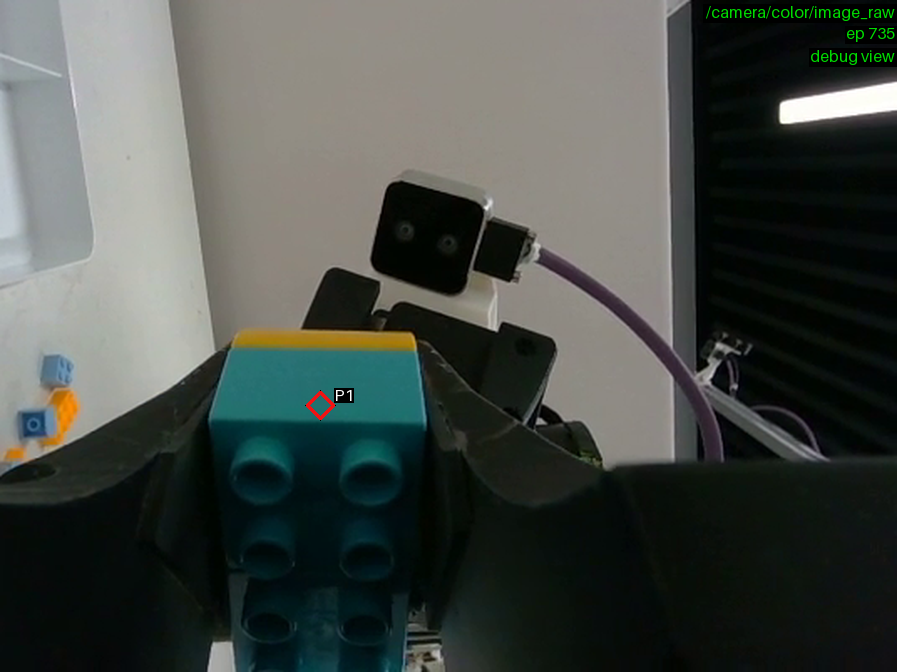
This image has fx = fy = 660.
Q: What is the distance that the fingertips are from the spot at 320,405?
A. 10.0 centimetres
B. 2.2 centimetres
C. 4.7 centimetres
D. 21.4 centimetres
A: C. 4.7 centimetres
